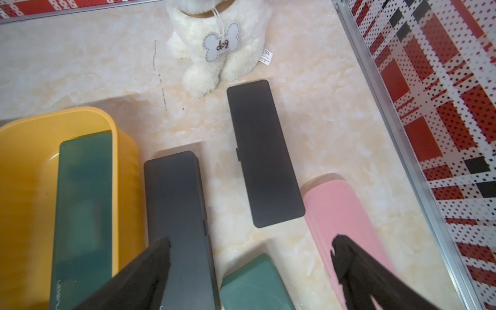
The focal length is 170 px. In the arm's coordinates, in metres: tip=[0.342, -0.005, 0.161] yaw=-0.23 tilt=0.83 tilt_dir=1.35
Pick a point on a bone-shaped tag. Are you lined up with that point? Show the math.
Bone-shaped tag: at (221, 45)
Going straight down, the gripper lands at: (251, 235)
Offset right in the image: about -0.040 m
Offset up in the image: about 0.214 m
Image right, in the arm's axes = (cos(yaw), sin(yaw)) = (cos(-0.23), sin(-0.23)) = (0.974, -0.228)
Image up, in the arm's axes = (-sin(yaw), cos(yaw)) = (0.228, 0.974)
Move = offset right * image right + offset up * image up = -0.040 * (0.974, -0.228) + 0.214 * (0.228, 0.974) = (0.010, 0.218) m
New position = tip + move = (0.342, -0.005) + (0.010, 0.218) = (0.352, 0.213) m
Length of the move = sqrt(0.010^2 + 0.218^2) = 0.218 m
Lined up (within 0.02 m)? 0.218 >= 0.02, so no
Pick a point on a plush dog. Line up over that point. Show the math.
Plush dog: at (193, 67)
Going straight down, the gripper lands at: (251, 235)
Offset right in the image: about -0.091 m
Offset up in the image: about 0.225 m
Image right, in the arm's axes = (cos(yaw), sin(yaw)) = (cos(-0.23), sin(-0.23)) = (0.974, -0.228)
Image up, in the arm's axes = (-sin(yaw), cos(yaw)) = (0.228, 0.974)
Move = offset right * image right + offset up * image up = -0.091 * (0.974, -0.228) + 0.225 * (0.228, 0.974) = (-0.037, 0.240) m
New position = tip + move = (0.342, -0.005) + (-0.037, 0.240) = (0.305, 0.235) m
Length of the move = sqrt((-0.037)^2 + 0.240^2) = 0.243 m
Lined up before the move (within 0.02 m)? 0.243 >= 0.02, so no
